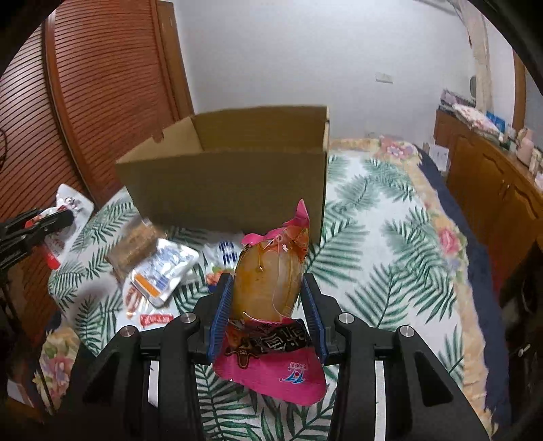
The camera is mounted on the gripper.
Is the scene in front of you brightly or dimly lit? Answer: Brightly lit
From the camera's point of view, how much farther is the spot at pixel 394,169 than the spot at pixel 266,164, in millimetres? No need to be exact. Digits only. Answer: 179
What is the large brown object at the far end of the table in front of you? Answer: It is an open box.
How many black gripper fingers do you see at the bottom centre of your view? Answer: Two
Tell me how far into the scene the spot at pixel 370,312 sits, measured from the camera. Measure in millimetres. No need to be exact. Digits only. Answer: 181
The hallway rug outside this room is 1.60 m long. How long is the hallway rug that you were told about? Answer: 1.60 m
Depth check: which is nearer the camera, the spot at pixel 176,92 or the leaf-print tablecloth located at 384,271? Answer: leaf-print tablecloth located at 384,271
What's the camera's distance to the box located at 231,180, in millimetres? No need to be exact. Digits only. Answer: 223
